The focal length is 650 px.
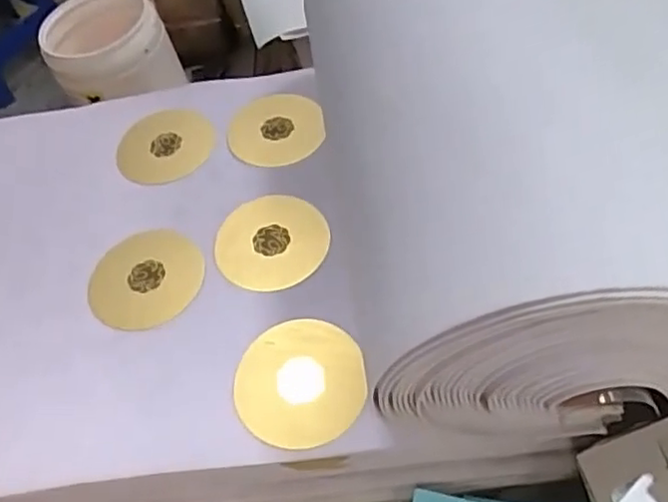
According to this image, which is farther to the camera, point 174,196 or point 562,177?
point 562,177

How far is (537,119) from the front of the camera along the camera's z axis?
0.451 metres

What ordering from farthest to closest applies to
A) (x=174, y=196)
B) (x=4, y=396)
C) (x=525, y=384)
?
1. (x=174, y=196)
2. (x=4, y=396)
3. (x=525, y=384)

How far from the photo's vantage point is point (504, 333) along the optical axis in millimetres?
210

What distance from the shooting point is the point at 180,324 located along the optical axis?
0.325 m

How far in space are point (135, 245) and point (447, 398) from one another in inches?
7.60

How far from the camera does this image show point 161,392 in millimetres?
310

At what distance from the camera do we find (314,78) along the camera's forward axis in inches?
16.73

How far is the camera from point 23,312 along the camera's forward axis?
338 millimetres

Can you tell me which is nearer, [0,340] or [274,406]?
[274,406]

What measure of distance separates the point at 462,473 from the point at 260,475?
9.2 cm

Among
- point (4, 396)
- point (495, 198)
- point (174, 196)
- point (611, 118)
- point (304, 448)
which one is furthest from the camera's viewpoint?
point (495, 198)

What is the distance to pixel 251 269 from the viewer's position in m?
0.339

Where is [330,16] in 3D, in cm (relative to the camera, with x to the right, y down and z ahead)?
(-0.2, -13.9, 38.2)

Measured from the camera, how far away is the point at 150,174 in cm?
38.4

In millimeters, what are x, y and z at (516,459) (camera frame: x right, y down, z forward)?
(83, 95, 301)

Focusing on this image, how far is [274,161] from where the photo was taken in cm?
38.1

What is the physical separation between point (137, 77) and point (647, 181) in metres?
0.392

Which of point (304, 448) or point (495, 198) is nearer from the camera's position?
point (304, 448)

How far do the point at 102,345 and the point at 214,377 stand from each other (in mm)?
63

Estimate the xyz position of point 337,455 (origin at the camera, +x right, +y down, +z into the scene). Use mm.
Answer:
(1, 87, 283)

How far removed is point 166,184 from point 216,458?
0.543ft

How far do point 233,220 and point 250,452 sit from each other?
124mm
